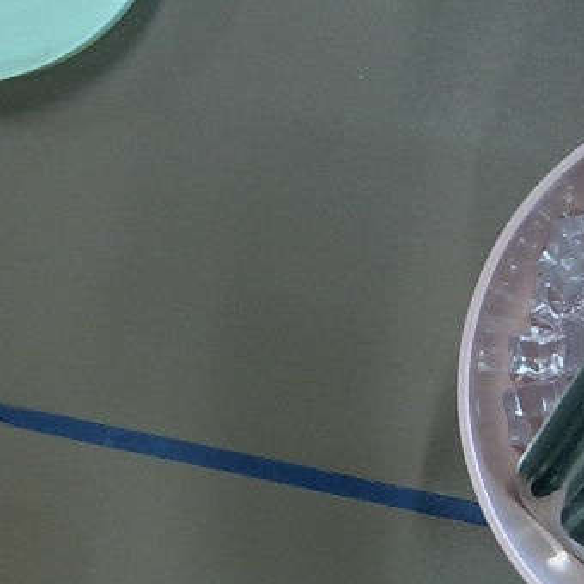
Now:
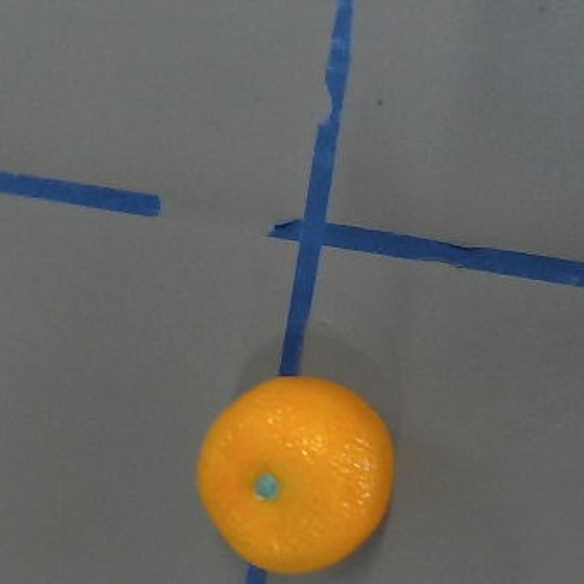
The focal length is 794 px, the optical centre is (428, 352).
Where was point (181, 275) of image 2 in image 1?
out of view
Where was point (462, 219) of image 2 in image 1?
[13, 383]
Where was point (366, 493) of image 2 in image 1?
out of view
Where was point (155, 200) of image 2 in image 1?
out of view
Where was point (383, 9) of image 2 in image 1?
out of view
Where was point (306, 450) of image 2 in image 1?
out of view
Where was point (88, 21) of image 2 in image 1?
out of view
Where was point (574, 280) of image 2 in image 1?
[109, 443]
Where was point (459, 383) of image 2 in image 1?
[7, 530]
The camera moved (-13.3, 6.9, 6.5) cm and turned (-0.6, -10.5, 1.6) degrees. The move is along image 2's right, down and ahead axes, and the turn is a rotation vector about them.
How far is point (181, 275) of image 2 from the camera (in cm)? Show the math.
In image 1: out of view, so can't triangulate
Estimated depth: about 35.1 cm
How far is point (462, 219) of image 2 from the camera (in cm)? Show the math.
In image 1: (13, 383)
Lens distortion: small
Without the rotation = (13, 383) rotated by (0.6, 10.5, -1.6) degrees = (185, 381)
Shift in x = 185 - 462 = -277 px
Pixels from centre = 185 - 428 = -243 px
Depth = (focal length * move right - pixels from centre * move ahead) / shift = (794 * (-13.3) - (-243) * 6.5) / (-277) = (-10560.2 - (-1579.5)) / (-277) = -8980.7 / (-277) = 32.4 cm
